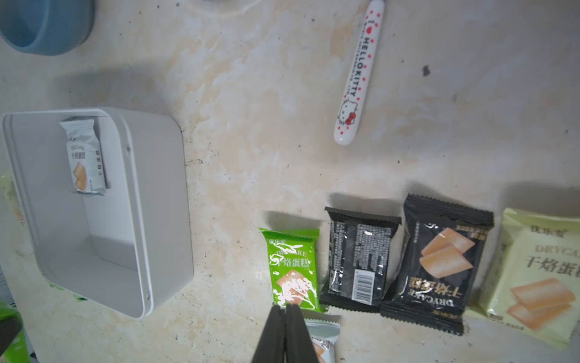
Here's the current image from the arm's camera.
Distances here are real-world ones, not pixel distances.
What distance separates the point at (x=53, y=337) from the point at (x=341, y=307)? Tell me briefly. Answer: approx 25 in
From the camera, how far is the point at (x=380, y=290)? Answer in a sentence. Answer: That's 6 in.
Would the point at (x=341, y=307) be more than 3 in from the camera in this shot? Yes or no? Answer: Yes
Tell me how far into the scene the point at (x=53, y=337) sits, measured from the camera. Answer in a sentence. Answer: That's 17 in.
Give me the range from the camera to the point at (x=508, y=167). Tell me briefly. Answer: Close to 5 in.
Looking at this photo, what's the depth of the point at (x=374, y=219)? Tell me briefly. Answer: 6 in.
